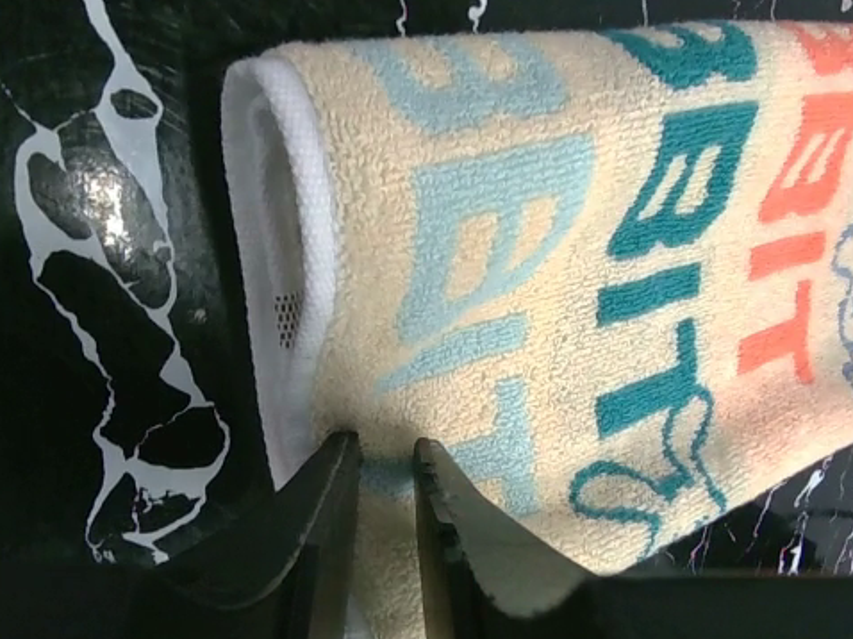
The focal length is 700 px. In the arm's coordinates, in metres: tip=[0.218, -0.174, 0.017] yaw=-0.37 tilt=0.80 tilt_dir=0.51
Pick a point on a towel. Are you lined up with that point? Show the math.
Towel: pixel (566, 257)
Going straight down, the gripper lands at: (381, 459)
Offset right in the image ~ 0.038 m
Offset up in the image ~ 0.043 m
Image right, in the arm's axes = (cos(yaw), sin(yaw)) = (cos(-0.37), sin(-0.37)) = (0.932, -0.362)
Image up, in the arm's axes = (-sin(yaw), cos(yaw)) = (0.362, 0.932)
Move = offset right * image right + offset up * image up = 0.038 * (0.932, -0.362) + 0.043 * (0.362, 0.932) = (0.051, 0.026) m
Target = tip + move = (0.218, -0.174) + (0.051, 0.026) = (0.269, -0.148) m
Length of the move = sqrt(0.051**2 + 0.026**2) = 0.057 m
Lined up (within 0.02 m)? 0.057 >= 0.02, so no
